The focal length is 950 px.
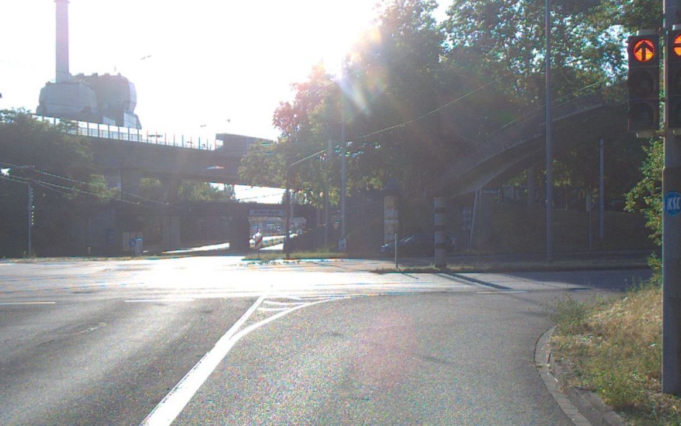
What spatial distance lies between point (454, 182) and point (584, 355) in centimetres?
6654

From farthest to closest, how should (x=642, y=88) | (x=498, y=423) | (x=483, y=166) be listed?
(x=483, y=166)
(x=642, y=88)
(x=498, y=423)

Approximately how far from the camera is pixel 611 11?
44.8 ft

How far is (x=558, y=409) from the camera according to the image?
8421 millimetres

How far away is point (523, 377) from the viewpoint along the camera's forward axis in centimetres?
1023

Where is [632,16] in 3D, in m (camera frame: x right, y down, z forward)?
(3.73, -2.38, 12.09)

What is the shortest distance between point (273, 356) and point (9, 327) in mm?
5776

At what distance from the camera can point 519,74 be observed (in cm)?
7475

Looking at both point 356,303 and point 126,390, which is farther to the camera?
point 356,303

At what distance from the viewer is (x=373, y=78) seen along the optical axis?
3135 inches

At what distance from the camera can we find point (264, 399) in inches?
343

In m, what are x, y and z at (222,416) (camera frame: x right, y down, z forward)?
(-0.99, 1.62, 7.88)

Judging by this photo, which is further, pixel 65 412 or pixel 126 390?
pixel 126 390

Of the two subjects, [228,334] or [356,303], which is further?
[356,303]

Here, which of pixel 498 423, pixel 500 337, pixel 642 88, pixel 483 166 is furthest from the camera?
pixel 483 166

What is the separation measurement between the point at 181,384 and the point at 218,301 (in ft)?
34.8

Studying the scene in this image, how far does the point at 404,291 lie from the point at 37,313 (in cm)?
944

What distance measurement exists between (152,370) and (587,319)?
23.0 feet

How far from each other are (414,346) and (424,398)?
3.96 metres

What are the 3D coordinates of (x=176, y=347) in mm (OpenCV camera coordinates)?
(-2166, 1689, 12479)

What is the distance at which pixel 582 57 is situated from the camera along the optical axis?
77.5 metres

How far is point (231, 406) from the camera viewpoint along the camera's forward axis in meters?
8.24

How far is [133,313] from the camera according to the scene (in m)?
17.7
